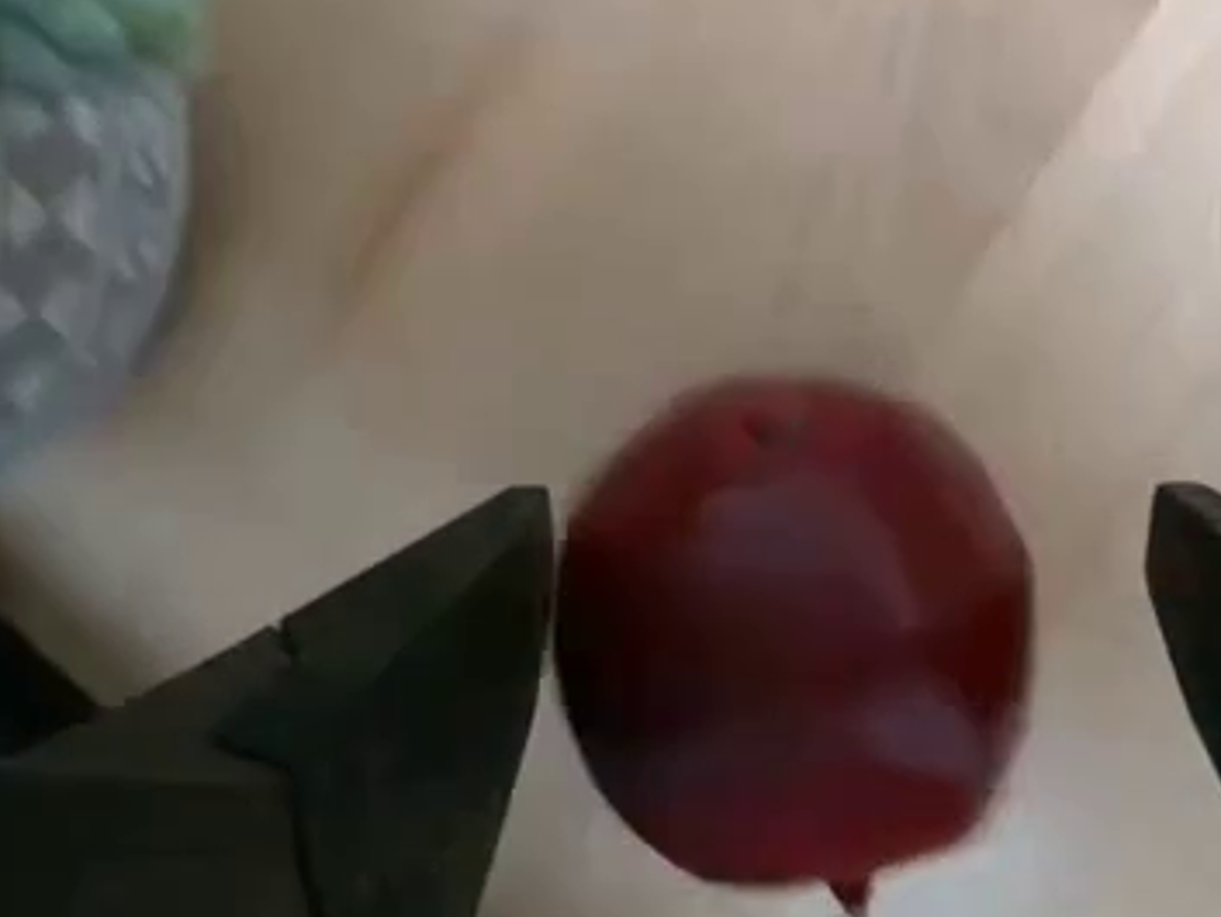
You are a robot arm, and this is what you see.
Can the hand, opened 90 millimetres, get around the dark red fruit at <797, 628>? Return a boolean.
True

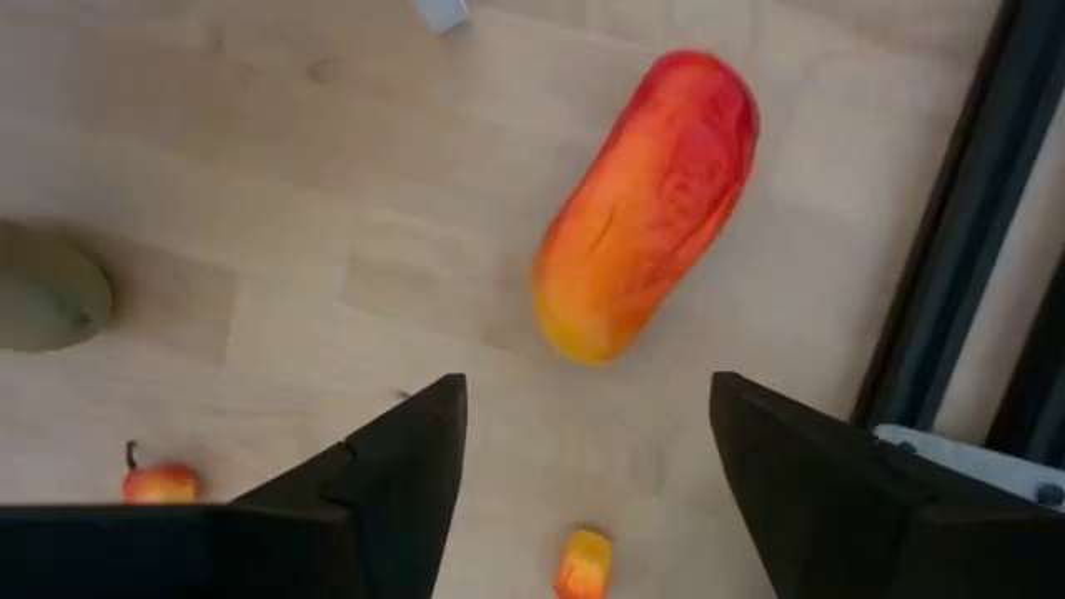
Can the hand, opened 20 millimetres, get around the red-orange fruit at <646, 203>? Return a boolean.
False

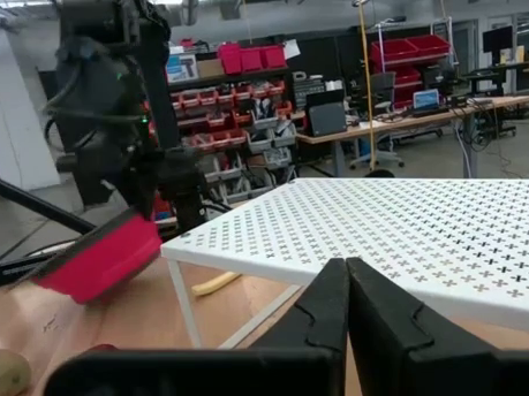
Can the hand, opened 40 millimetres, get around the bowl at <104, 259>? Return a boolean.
False

